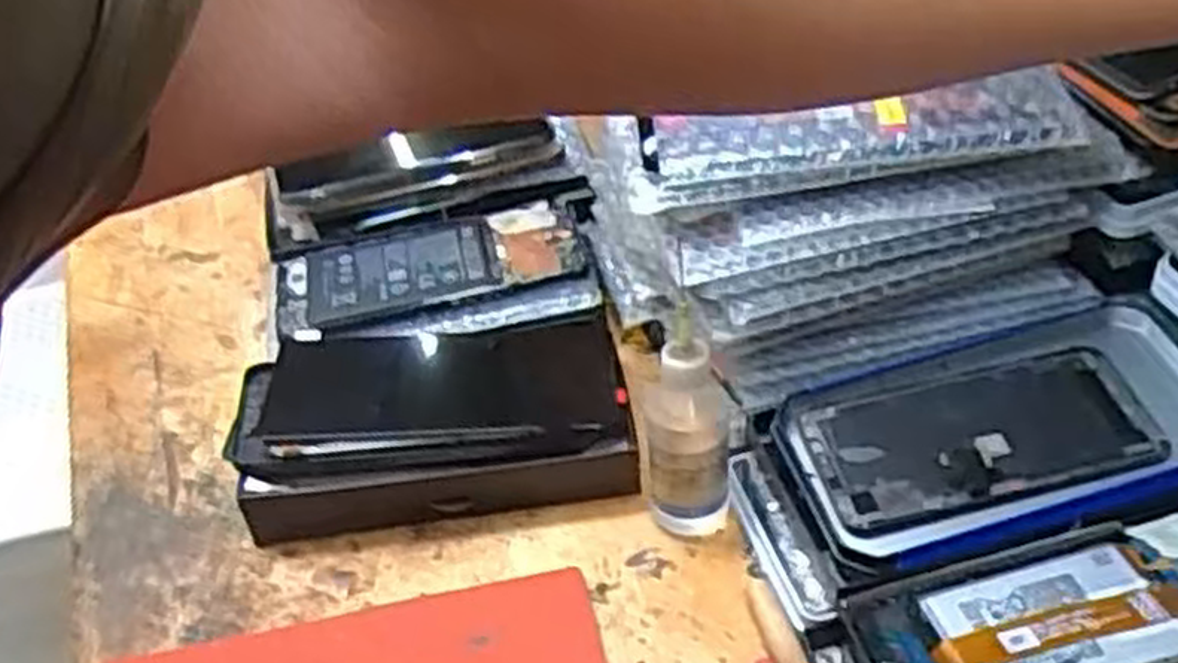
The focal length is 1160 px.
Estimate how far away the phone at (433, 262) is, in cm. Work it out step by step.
Opposite edges: (275, 301), (585, 243)
Actual size across the line of sight ≈ 16.8 cm
Size in the image = √((585 − 275)² + (301 − 243)²) = 315 px
Depth = focal length × actual size ÷ size in the image = 1160 × 16.8 ÷ 315 = 61.9 cm
